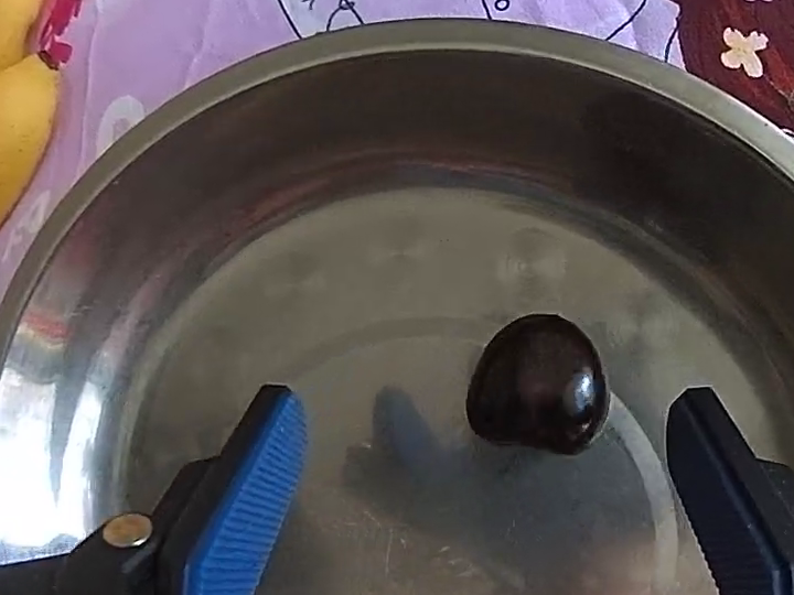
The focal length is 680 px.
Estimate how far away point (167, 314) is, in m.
0.16
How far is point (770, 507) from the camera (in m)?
0.08
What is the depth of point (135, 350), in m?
0.16
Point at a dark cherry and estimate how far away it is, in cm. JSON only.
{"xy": [537, 387], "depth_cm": 13.0}
